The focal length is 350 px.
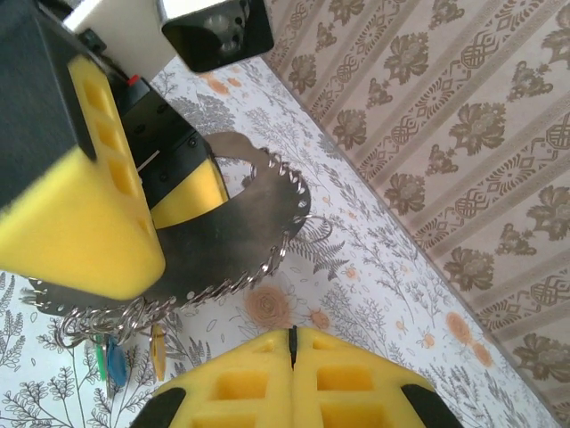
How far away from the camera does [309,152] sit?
1.697ft

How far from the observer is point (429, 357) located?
0.383 meters

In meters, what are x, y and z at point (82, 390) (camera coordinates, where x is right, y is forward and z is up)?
(-0.130, 0.218, -0.112)

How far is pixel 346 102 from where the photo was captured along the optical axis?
57.6cm

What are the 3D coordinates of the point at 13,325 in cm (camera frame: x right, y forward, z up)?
(-17.6, 22.1, -7.2)

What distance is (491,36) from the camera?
419 mm

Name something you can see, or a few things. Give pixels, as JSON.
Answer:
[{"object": "keyring", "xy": [236, 245]}]

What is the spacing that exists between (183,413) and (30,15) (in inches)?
3.58

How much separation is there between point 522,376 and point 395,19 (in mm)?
521

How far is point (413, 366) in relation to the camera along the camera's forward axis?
0.363m

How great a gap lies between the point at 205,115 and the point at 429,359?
0.395m

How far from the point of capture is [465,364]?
0.403 m

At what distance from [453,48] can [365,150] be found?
0.187 metres

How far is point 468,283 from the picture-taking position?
501mm

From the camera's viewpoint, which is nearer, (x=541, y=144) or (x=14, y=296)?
(x=14, y=296)

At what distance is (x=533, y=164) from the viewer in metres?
0.416

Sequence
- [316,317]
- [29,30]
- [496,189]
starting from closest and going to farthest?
[29,30], [316,317], [496,189]

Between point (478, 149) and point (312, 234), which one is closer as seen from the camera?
point (312, 234)
